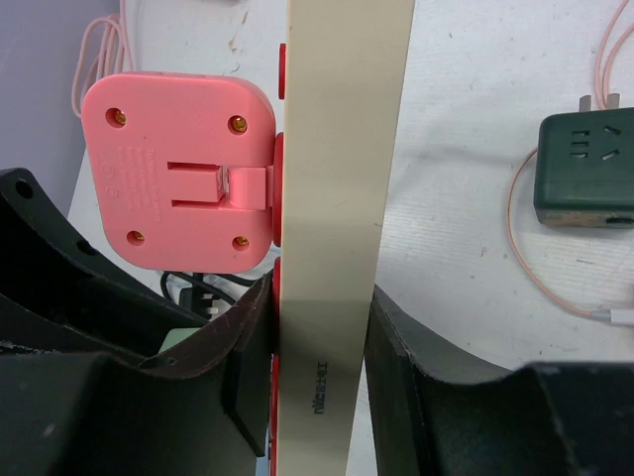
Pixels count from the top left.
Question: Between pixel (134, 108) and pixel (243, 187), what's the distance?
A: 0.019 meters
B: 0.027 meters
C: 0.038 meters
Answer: C: 0.038 meters

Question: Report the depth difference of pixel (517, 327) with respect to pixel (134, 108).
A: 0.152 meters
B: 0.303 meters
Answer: A: 0.152 meters

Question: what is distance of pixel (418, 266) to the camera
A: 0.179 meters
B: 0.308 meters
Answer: B: 0.308 meters

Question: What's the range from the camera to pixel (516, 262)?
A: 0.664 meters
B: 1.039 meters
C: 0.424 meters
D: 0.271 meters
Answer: D: 0.271 meters

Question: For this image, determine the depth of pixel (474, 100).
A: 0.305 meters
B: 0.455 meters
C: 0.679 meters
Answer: A: 0.305 meters

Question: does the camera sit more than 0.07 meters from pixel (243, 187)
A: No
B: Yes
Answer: B: Yes

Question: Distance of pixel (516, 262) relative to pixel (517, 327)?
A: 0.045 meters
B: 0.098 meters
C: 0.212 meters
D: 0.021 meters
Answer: A: 0.045 meters

